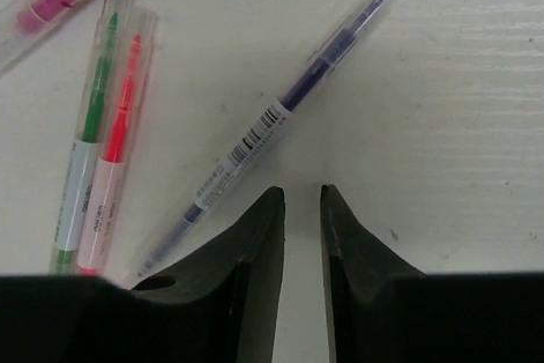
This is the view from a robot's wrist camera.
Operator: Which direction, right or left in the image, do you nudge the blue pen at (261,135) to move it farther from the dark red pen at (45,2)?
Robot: right
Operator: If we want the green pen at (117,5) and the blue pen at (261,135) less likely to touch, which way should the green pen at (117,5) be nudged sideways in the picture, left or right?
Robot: left
